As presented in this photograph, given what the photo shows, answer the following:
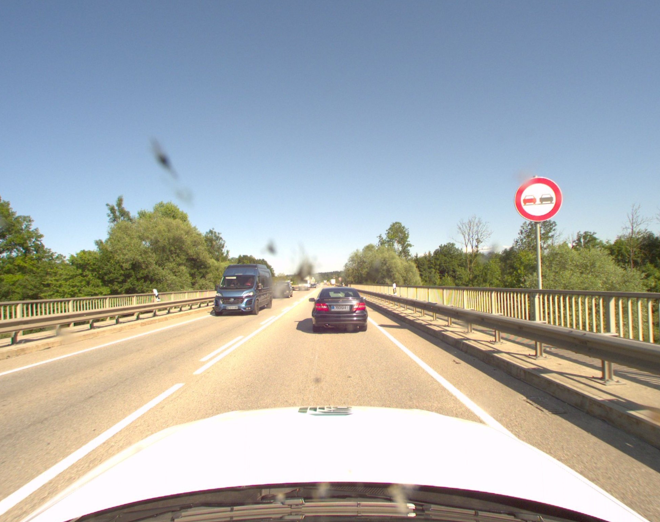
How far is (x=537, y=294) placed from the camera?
30215 millimetres

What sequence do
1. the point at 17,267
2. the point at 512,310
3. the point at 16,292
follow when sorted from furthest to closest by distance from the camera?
the point at 17,267
the point at 16,292
the point at 512,310

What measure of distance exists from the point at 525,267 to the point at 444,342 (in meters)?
25.4

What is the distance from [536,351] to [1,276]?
65213 mm

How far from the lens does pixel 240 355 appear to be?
691 centimetres

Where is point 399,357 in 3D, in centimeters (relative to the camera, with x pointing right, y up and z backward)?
(138, -192, -658)

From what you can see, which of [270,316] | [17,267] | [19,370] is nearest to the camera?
[19,370]

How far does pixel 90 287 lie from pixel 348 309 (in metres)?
38.6

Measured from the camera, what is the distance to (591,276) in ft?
78.9

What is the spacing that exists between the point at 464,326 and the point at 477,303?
1.77 metres

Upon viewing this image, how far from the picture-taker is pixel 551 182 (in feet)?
24.5

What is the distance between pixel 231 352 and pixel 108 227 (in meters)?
40.1

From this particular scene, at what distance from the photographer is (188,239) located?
4175cm

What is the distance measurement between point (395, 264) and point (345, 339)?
49.0 meters

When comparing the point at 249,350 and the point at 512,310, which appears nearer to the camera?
the point at 249,350

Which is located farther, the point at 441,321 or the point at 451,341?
the point at 441,321

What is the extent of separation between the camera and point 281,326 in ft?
37.9

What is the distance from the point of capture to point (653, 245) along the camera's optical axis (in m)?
69.4

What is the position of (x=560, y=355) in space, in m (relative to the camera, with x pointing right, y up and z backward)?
(3.79, -1.55, -5.47)

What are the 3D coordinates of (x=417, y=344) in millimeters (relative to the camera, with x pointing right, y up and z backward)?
(2072, -1975, -7802)

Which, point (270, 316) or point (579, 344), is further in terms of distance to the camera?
point (270, 316)

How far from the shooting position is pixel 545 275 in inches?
1000

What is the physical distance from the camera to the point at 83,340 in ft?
30.2
